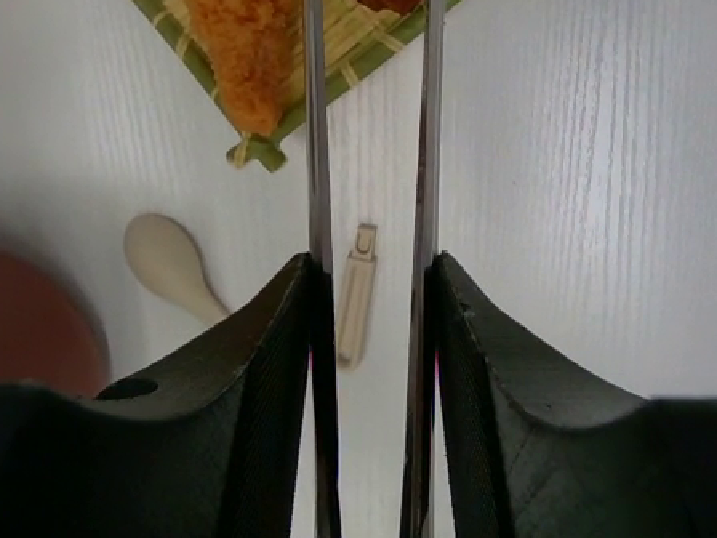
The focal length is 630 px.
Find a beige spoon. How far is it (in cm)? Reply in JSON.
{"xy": [160, 252], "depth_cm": 29.0}
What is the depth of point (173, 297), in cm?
29.5
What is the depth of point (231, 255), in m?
0.289
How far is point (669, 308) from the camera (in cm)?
27.2
